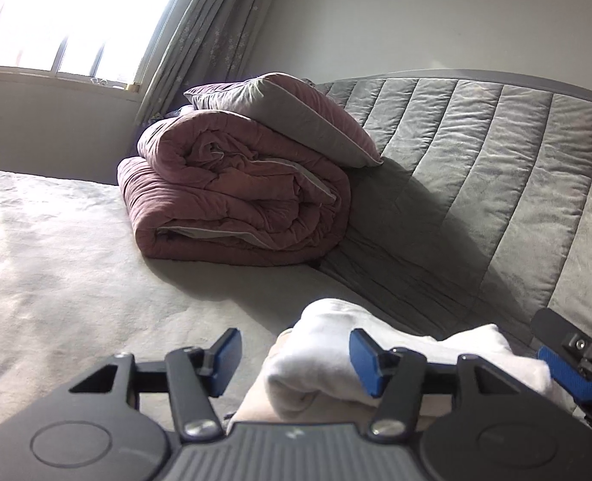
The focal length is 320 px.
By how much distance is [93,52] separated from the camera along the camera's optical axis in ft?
5.217

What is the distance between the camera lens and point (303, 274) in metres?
0.698

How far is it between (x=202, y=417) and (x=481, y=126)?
77.3 centimetres

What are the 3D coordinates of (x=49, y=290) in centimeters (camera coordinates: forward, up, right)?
(31.9, -5.9, -31.9)

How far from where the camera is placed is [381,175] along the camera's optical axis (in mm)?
771

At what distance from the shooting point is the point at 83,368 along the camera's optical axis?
0.232 m

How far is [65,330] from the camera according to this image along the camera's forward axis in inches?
10.50

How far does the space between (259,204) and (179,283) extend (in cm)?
27.0

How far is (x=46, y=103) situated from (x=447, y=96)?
2.149m

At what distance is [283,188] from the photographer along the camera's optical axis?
2.226 ft

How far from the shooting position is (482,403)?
0.195 feet

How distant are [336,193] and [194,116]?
0.371m

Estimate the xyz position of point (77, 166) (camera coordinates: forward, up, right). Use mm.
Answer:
(1654, 493, -1387)

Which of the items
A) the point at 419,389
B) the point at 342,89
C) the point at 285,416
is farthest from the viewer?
the point at 342,89

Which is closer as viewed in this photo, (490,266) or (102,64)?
(490,266)

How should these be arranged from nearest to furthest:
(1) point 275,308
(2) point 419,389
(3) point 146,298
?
1. (2) point 419,389
2. (3) point 146,298
3. (1) point 275,308

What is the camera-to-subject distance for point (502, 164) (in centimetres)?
55.2

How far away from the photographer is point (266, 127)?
65.5cm

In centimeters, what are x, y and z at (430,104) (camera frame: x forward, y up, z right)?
(74.7, 36.6, 35.7)

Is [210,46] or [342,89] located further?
[210,46]

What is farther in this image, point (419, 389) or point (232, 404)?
point (232, 404)

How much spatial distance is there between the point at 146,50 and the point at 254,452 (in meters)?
2.392

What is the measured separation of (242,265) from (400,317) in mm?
334
